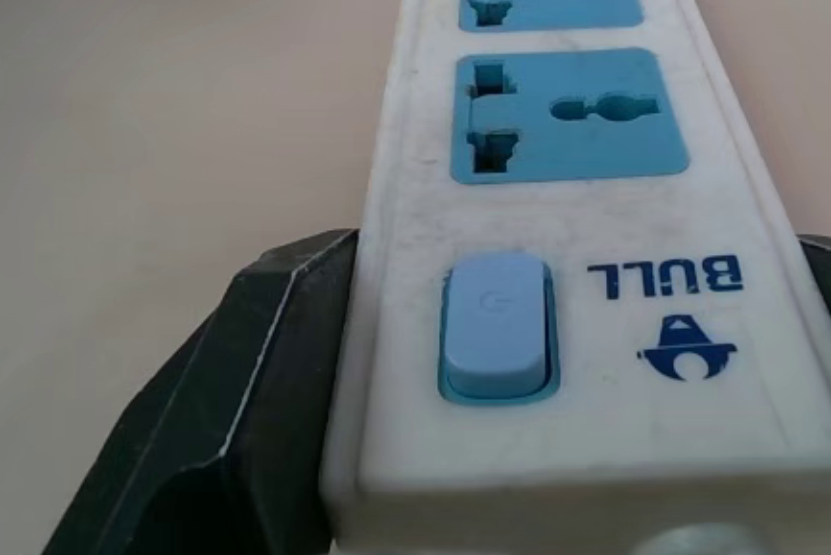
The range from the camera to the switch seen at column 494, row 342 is 7.6 cm.
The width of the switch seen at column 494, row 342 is 1.0 cm.
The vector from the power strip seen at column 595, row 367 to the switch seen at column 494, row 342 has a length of 1.1 cm.
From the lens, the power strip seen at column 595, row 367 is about 7.8 cm away.
